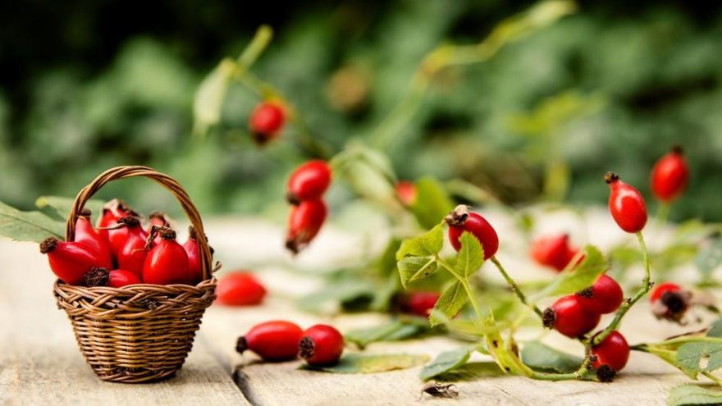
camera to the spot at (x=110, y=236) distance pls
Report lengths in centimetres. A rough figure will do.
Depth: 40 centimetres.
Hey, which is nearer the camera, the spot at (x=678, y=173) or the serrated green leaf at (x=372, y=363)?
The serrated green leaf at (x=372, y=363) is in front.
Where along the depth axis is the wicker basket at (x=136, y=309), counting from the camera? Report lengths in centimetres. A rough figure will do.
It's roughly 38 centimetres from the lens.
